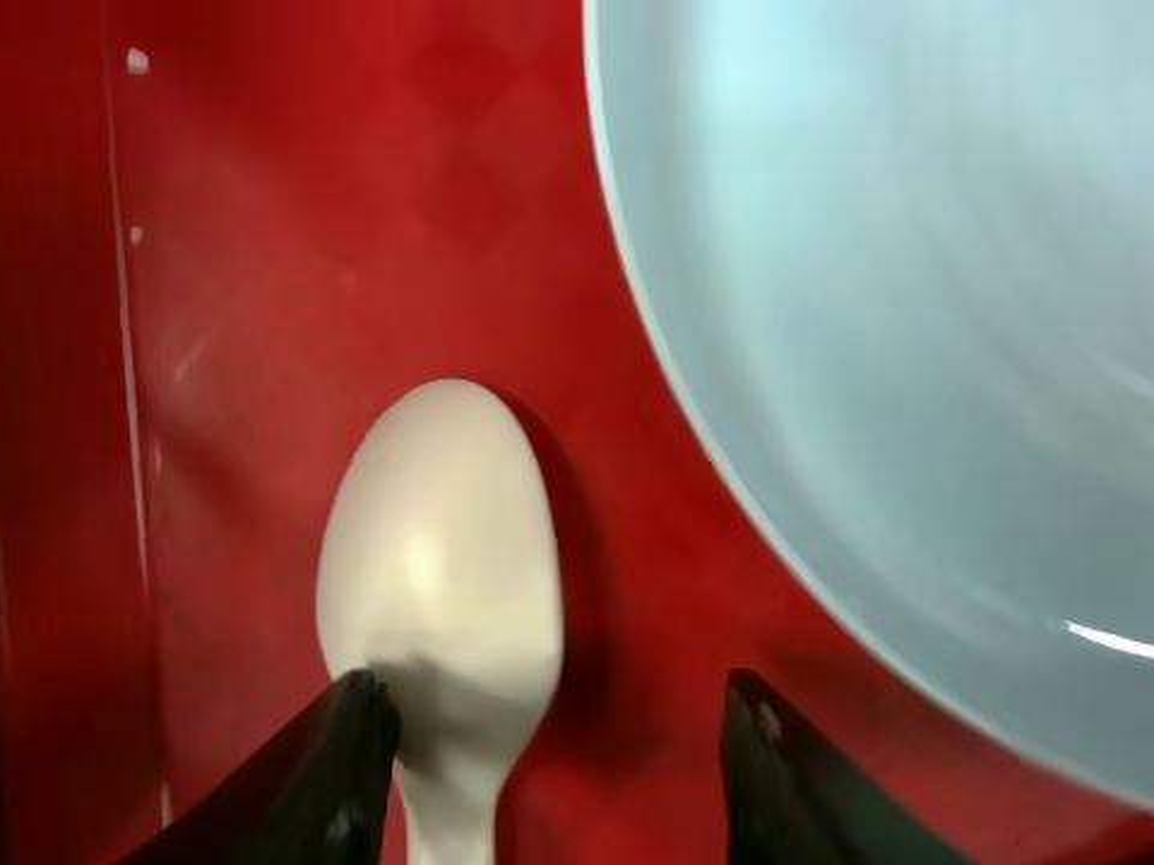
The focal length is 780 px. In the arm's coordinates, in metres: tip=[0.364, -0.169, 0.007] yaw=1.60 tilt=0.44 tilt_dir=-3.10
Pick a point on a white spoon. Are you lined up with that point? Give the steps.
White spoon: at (443, 577)
Where the gripper would land: (551, 711)
Gap right in the image ≈ -0.012 m
Gap up in the image ≈ 0.017 m
Image right, in the arm's axes = (cos(yaw), sin(yaw)) = (cos(1.60), sin(1.60)) = (-0.029, 1.000)
Image up, in the arm's axes = (-sin(yaw), cos(yaw)) = (-1.000, -0.029)
Move = gap right × image right + gap up × image up = -0.012 × (-0.029, 1.000) + 0.017 × (-1.000, -0.029) = (-0.017, -0.012) m
Goal = tip + move = (0.364, -0.169) + (-0.017, -0.012) = (0.347, -0.181) m
Distance to move = √((-0.017)² + (-0.012)²) = 0.021 m
Lined up (within 0.02 m)? 0.021 ≥ 0.02, so no
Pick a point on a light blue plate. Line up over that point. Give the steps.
Light blue plate: at (991, 313)
Where the gripper would land: (551, 711)
Gap right in the image ≈ 0.059 m
Gap up in the image ≈ 0.050 m
Image right, in the arm's axes = (cos(yaw), sin(yaw)) = (cos(1.60), sin(1.60)) = (-0.029, 1.000)
Image up, in the arm's axes = (-sin(yaw), cos(yaw)) = (-1.000, -0.029)
Move = gap right × image right + gap up × image up = 0.059 × (-0.029, 1.000) + 0.050 × (-1.000, -0.029) = (-0.052, 0.058) m
Goal = tip + move = (0.364, -0.169) + (-0.052, 0.058) = (0.312, -0.111) m
Distance to move = √((-0.052)² + 0.058²) = 0.078 m
Already lined up (within 0.02 m)? 0.078 ≥ 0.02, so no
